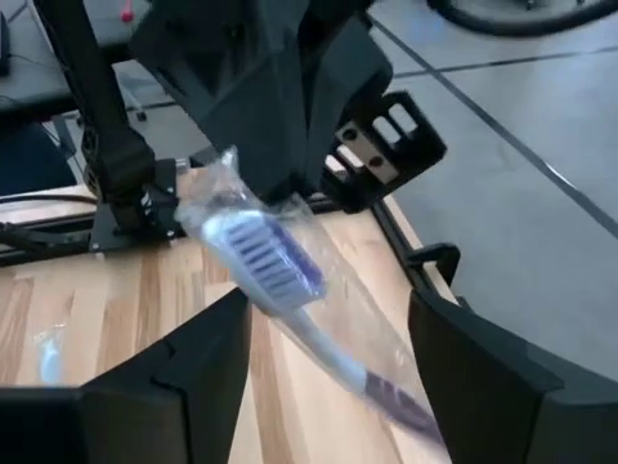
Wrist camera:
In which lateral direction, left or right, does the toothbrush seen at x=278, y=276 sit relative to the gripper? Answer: left
